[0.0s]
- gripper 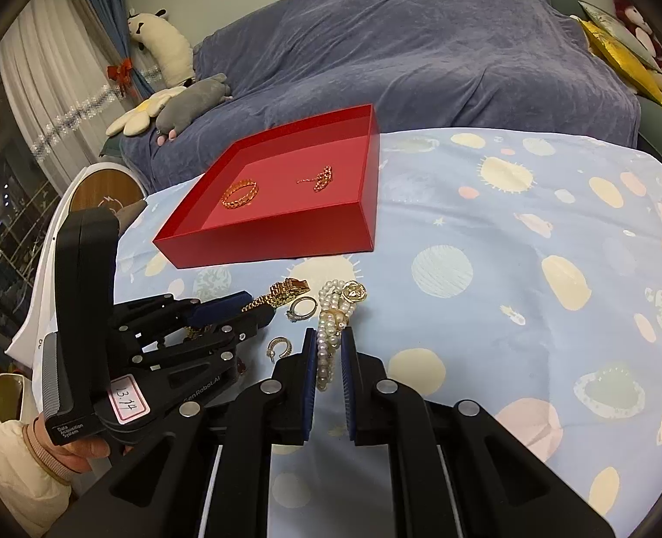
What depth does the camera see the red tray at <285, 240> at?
The red tray at <285, 240> has a depth from the camera of 22.1 cm.
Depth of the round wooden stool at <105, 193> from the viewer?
The distance between the lens and the round wooden stool at <105, 193> is 84.8 cm.
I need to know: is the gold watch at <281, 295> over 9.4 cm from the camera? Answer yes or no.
Yes.
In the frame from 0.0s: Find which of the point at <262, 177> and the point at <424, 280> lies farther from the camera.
Between the point at <262, 177> and the point at <424, 280>, the one lying at greater depth is the point at <262, 177>.
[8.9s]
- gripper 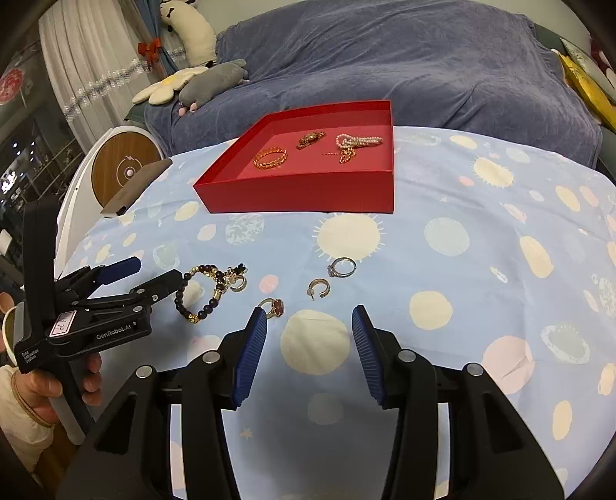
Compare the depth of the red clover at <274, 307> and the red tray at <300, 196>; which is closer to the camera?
Comparing how far the red clover at <274, 307> and the red tray at <300, 196> are from the camera, the nearer is the red clover.
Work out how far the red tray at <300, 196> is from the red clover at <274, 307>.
The distance from the red tray at <300, 196> to the red clover at <274, 307> is 11.5 cm.
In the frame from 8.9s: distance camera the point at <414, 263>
Relative to the camera, the point at <414, 263> sits at a depth of 18.7 cm.
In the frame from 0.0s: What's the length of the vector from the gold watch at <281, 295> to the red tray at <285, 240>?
The segment joining the gold watch at <281, 295> and the red tray at <285, 240> has a length of 4.6 cm.
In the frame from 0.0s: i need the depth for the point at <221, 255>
From the look of it, the point at <221, 255> is 25.1 cm from the camera.
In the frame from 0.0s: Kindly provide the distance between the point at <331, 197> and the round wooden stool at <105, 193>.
The distance separating the point at <331, 197> and the round wooden stool at <105, 193> is roughly 119.6 cm.
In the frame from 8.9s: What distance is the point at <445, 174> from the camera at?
The estimated depth of the point at <445, 174> from the camera is 24.7 cm.
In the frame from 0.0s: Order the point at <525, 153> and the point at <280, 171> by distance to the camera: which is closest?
Of the point at <525, 153> and the point at <280, 171>, the lower depth value goes to the point at <525, 153>.
